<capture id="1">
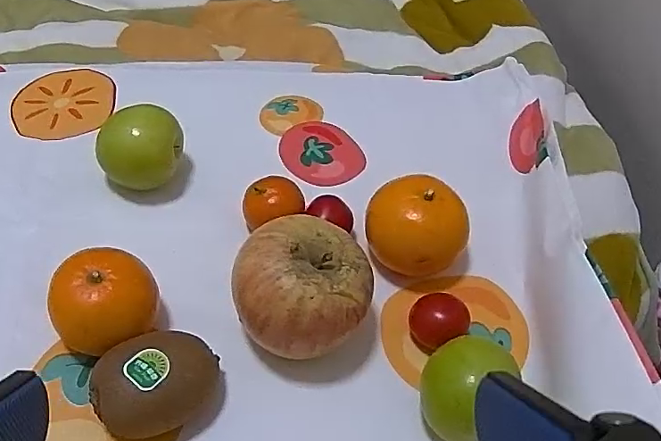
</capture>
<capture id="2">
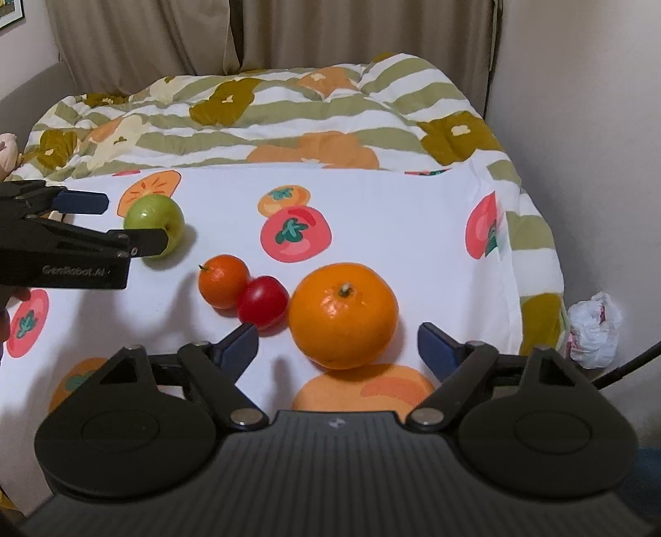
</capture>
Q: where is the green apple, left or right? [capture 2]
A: left
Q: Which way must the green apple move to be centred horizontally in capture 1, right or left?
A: right
